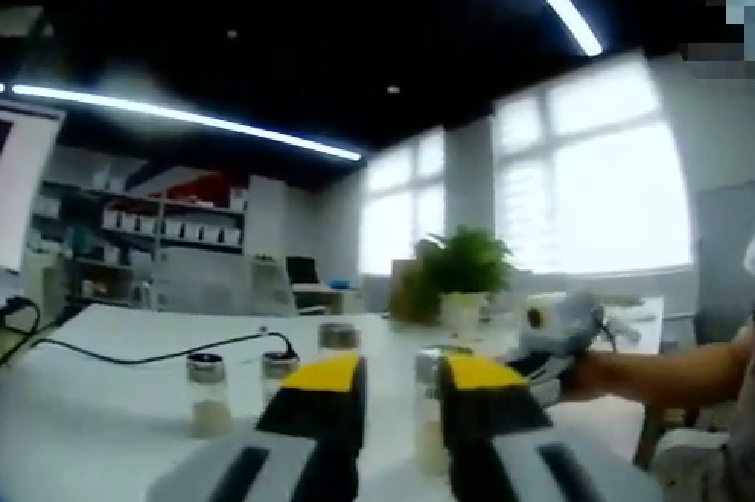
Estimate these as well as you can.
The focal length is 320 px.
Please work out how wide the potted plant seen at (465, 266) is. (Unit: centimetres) Edge to edge, the potted plant seen at (465, 266) spans 32.8 centimetres.
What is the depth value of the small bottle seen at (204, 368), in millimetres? The range from the camera to the small bottle seen at (204, 368) is 249 millimetres.
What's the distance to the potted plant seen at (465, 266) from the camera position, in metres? The range from the camera to the potted plant seen at (465, 266) is 1.084 metres.
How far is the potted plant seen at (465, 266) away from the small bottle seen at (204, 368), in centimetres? The potted plant seen at (465, 266) and the small bottle seen at (204, 368) sit about 93.4 centimetres from each other.
